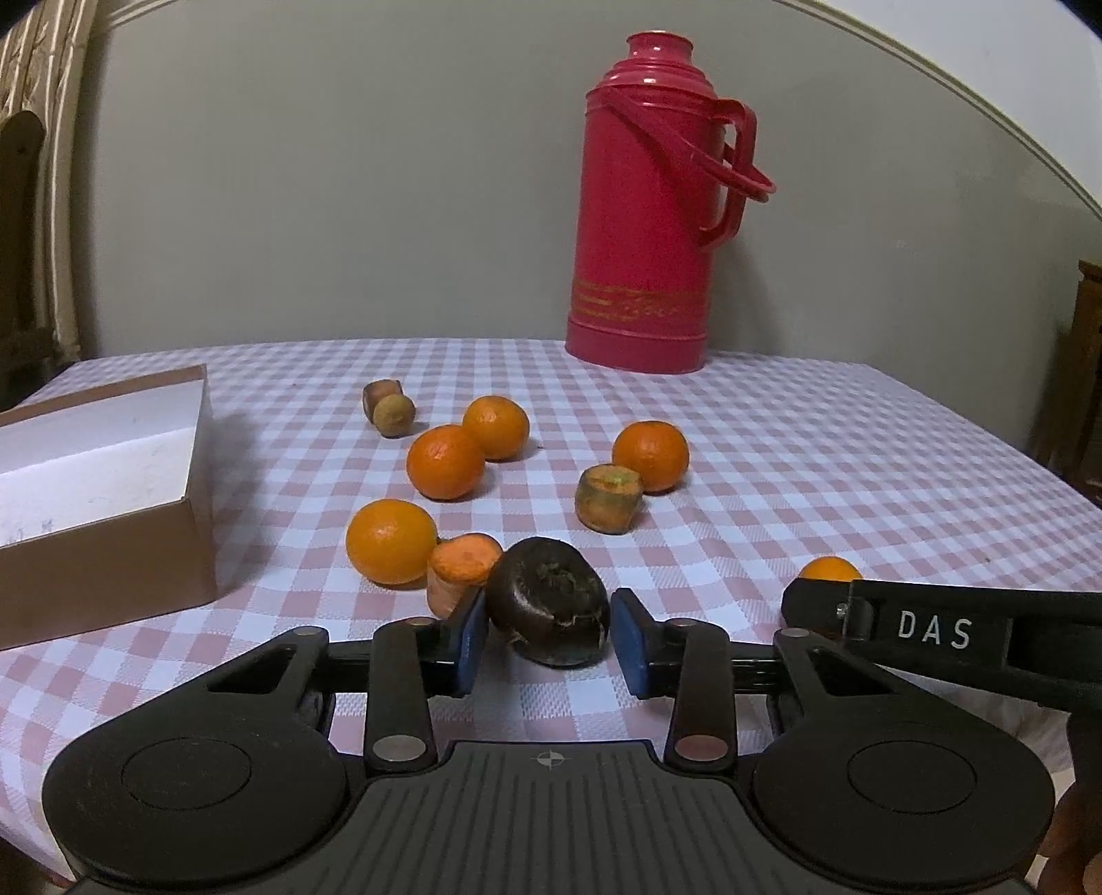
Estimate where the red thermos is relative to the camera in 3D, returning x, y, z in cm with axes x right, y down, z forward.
(8.8, -24.2, 41.7)
